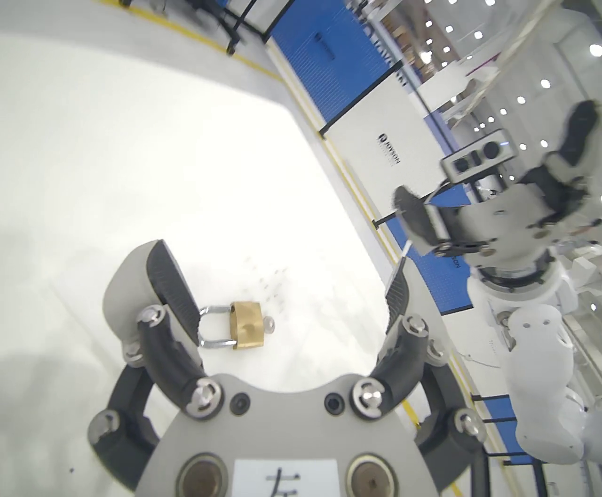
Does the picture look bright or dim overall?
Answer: Bright, with a washed-out white surface
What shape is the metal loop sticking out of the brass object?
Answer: It is U-shaped, with two parallel straight arms.
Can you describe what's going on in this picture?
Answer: A two-fingered gripper is open above a white surface, with a brass padlock lying between its fingers. Another robot arm with a gripper reaches in from the right. Behind them is a large indoor space with blue and white partition panels, yellow floor lines and many ceiling lights.
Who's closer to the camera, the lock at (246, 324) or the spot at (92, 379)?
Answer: the spot at (92, 379)
